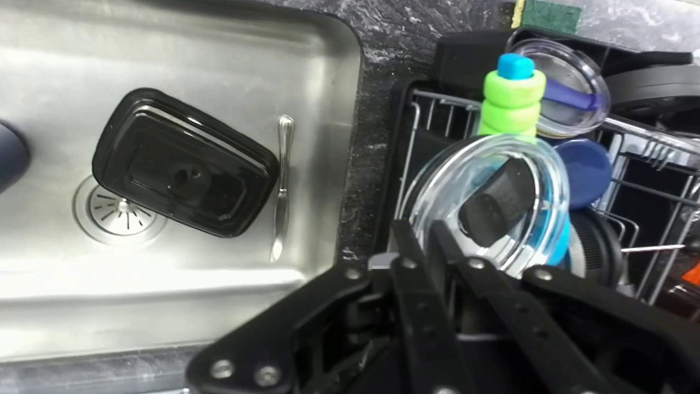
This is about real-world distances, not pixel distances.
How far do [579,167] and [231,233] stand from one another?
1.489 ft

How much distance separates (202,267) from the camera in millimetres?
618

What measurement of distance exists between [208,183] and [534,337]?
0.51 meters

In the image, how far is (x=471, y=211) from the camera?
186mm

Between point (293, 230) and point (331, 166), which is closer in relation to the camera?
point (331, 166)

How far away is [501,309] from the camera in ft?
0.32

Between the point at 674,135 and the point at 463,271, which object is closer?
the point at 463,271

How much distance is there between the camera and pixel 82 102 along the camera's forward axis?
483mm

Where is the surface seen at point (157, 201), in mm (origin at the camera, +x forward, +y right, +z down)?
(531, -255, 3)

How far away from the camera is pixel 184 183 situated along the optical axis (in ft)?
1.73

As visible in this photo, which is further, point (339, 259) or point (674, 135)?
point (339, 259)

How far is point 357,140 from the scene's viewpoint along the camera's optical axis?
1.520 ft

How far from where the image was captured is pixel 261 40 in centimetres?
51.5

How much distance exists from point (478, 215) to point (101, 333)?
0.59 meters

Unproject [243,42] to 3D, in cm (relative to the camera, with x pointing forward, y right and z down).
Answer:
(50.9, -13.5, -19.8)

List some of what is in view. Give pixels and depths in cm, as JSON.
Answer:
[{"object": "knife", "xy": [282, 185], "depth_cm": 60.1}]

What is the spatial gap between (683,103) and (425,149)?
206 millimetres

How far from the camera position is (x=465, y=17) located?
1.467 ft
